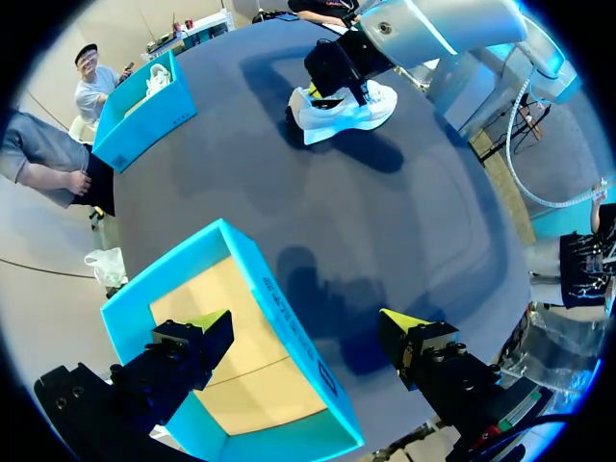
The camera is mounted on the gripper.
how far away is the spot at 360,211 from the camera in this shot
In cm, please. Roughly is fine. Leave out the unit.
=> 38
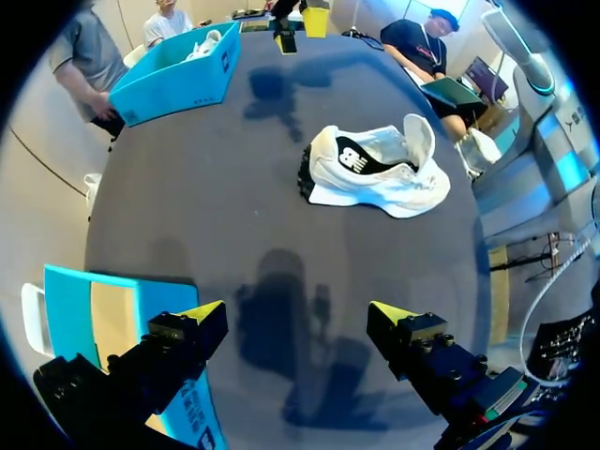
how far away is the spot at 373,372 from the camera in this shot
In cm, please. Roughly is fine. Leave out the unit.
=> 25
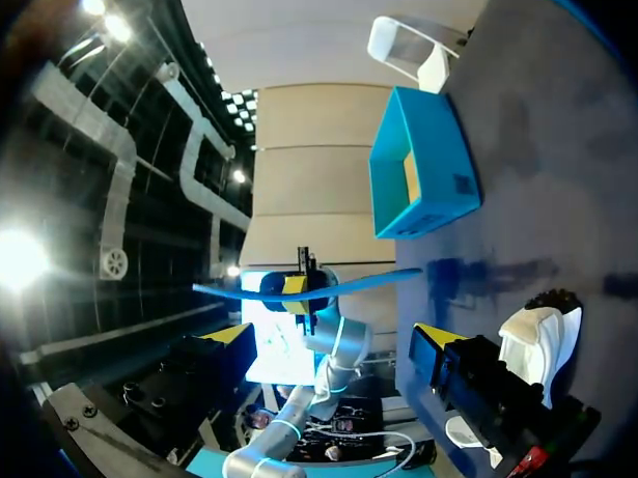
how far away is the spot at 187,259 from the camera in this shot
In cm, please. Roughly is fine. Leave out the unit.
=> 438
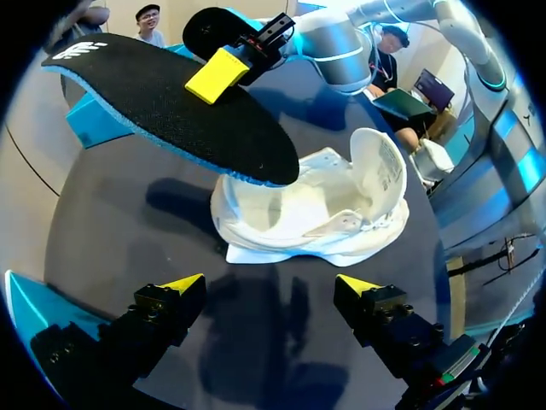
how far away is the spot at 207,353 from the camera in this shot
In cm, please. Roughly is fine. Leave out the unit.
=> 17
